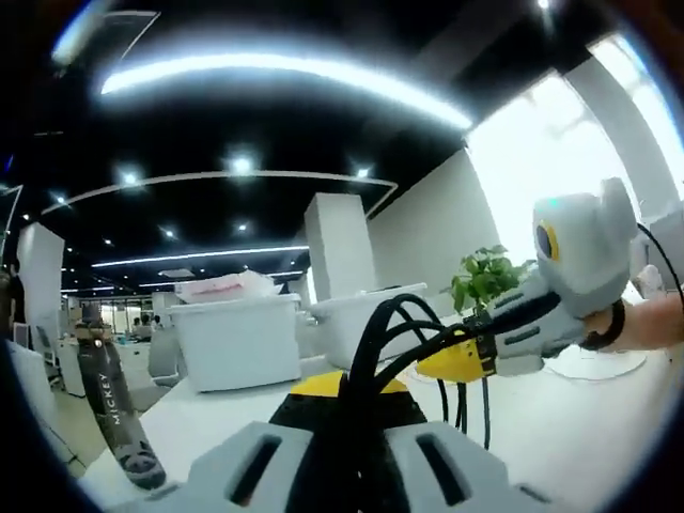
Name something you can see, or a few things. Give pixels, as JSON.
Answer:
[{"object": "table", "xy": [599, 428]}]

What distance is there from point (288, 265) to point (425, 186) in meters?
4.052

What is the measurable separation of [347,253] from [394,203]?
1552 mm

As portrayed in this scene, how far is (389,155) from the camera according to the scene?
9.556 ft

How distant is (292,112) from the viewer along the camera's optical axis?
199.3 cm

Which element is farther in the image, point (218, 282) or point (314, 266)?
point (314, 266)

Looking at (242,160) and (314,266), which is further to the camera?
(314,266)

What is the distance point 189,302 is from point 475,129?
3.288 metres

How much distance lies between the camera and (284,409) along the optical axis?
0.067 metres

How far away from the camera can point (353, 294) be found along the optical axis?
3020 mm

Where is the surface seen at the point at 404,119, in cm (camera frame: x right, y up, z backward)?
(65.5, 169.3, -227.5)

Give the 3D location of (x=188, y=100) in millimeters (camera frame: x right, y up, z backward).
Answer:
(-1619, 1596, -1381)

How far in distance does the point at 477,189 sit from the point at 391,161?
1307 mm

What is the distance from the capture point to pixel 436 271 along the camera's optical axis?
317.2 centimetres

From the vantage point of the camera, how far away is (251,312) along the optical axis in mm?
597

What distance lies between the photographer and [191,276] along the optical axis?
4.925 metres

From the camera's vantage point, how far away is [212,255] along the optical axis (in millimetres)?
4615

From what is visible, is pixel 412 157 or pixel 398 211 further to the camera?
pixel 398 211
